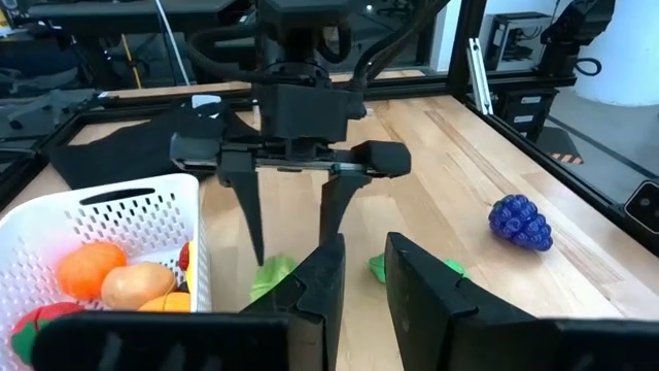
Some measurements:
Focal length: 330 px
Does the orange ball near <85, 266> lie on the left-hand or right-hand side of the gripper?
I'm going with left.
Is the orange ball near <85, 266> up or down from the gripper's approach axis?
The gripper should go down.
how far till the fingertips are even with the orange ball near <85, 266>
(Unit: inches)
5.8in or so.
